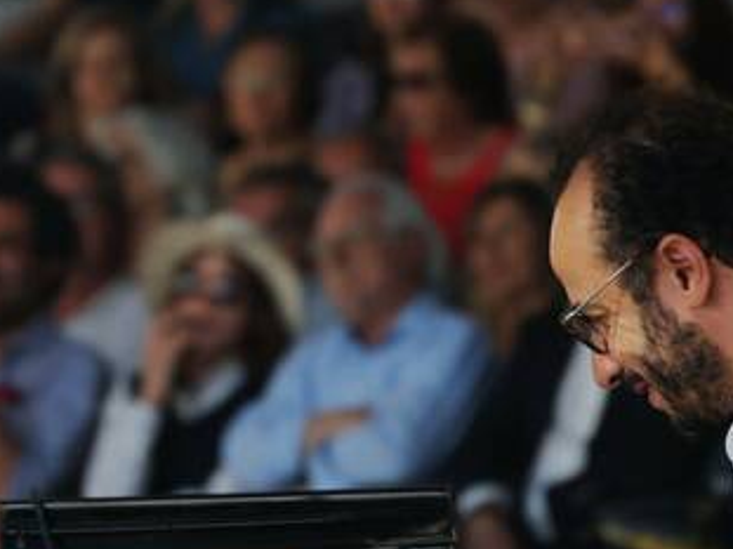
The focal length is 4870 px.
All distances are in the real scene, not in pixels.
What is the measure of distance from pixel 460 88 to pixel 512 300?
2.47 ft

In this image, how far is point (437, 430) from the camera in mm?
12033

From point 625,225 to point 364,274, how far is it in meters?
7.97

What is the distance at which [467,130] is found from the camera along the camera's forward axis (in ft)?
40.9

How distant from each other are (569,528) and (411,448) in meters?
0.90

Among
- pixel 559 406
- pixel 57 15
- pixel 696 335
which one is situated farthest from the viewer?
pixel 57 15

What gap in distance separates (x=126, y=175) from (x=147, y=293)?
1.24ft

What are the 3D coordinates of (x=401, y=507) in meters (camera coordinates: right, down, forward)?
(0.04, 0.29, 5.95)

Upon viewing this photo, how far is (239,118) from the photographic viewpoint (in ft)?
42.7

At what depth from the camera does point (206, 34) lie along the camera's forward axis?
1322 centimetres

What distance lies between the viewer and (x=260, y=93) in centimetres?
1295

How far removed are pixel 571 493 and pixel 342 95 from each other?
6.15 feet

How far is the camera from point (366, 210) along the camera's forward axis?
493 inches

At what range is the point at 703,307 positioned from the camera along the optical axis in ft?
14.6

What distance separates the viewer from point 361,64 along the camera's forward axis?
42.0 ft

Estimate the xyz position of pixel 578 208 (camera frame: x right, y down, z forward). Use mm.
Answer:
(199, -62, 4585)

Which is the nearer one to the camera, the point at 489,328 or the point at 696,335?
the point at 696,335

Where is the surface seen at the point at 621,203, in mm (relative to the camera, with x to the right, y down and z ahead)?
(235, -65, 4508)

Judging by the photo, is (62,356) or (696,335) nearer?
(696,335)

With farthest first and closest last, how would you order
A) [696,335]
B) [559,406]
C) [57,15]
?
[57,15], [559,406], [696,335]

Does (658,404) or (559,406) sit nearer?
(658,404)

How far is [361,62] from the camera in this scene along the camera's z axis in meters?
12.8

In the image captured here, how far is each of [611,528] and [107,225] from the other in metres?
2.63
